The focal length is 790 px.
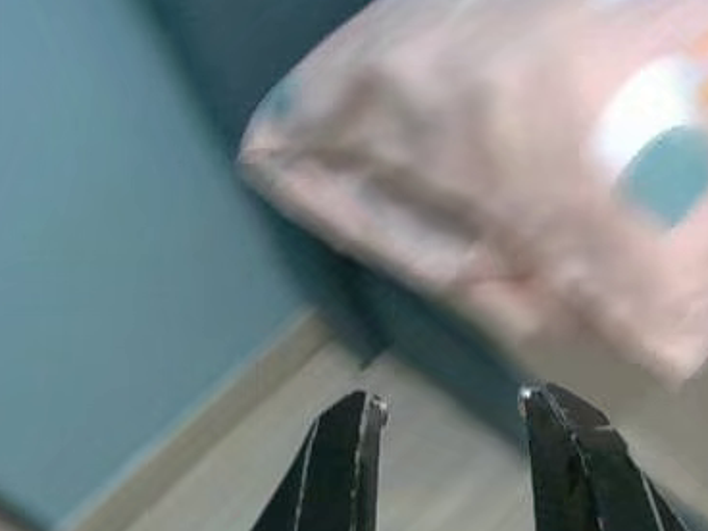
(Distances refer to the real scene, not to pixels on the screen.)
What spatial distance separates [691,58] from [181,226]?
553 mm

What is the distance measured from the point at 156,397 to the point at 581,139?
0.64 metres

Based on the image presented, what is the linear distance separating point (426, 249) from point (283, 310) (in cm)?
43.5

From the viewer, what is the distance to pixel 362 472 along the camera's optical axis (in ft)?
0.28

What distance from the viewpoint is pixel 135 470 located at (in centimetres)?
93.8

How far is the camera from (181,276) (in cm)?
85.4

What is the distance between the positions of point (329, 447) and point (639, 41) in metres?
0.39

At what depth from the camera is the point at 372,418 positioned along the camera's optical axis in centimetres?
10.2

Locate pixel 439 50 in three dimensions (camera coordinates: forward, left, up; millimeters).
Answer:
(494, -53, 130)

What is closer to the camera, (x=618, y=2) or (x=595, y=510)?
(x=595, y=510)

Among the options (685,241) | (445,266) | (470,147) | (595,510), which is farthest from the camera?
(445,266)

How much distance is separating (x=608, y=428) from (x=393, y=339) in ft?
2.89

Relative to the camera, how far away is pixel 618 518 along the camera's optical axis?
75 mm

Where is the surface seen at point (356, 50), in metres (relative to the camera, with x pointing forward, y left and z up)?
(0.564, -0.003, 0.147)

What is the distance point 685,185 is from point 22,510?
77.8 cm

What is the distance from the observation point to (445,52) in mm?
489

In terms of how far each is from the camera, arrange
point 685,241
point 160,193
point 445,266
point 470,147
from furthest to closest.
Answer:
1. point 160,193
2. point 445,266
3. point 470,147
4. point 685,241

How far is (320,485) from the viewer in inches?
3.27

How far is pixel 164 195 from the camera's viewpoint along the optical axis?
81.0 centimetres

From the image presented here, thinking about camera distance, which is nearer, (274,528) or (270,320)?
(274,528)

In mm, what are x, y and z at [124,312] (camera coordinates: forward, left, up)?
(835, 237, -50)

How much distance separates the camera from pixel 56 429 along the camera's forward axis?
85.0 cm

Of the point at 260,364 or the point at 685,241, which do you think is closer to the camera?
the point at 685,241
